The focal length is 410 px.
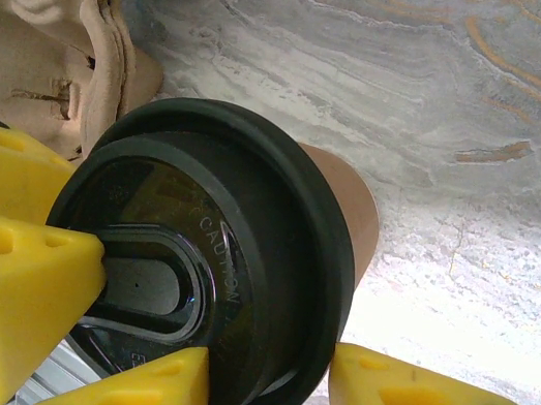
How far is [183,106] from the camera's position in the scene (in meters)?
0.10

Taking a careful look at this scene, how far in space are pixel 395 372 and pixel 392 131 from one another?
0.11 m

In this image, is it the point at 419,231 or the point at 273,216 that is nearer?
the point at 273,216

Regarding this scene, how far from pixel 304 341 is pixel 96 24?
14.4 cm

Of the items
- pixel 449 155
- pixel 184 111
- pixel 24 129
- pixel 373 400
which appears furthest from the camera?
pixel 24 129

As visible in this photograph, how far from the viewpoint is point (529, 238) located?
147 mm

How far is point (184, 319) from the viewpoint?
0.09m

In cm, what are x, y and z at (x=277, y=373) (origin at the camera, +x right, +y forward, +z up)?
(0.2, 8.7, -3.8)

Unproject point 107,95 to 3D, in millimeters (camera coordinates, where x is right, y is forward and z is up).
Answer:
(-65, 161, 43)

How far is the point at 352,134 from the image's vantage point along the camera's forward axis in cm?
17.3

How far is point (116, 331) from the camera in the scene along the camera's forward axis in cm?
10.1

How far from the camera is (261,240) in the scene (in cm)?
8.0

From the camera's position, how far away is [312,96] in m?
0.18

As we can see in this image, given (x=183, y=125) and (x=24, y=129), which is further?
(x=24, y=129)

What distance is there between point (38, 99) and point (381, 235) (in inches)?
7.63

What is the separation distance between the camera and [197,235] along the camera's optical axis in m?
0.09

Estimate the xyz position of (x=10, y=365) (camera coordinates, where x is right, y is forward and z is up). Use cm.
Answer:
(-5.2, 7.9, -3.3)

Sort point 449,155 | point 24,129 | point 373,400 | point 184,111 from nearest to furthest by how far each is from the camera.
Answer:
point 373,400 < point 184,111 < point 449,155 < point 24,129

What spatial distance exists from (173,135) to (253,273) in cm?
3.7

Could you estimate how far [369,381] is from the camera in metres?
0.07

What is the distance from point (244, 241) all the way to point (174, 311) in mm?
27

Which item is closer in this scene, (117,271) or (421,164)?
(117,271)

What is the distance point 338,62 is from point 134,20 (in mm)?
122
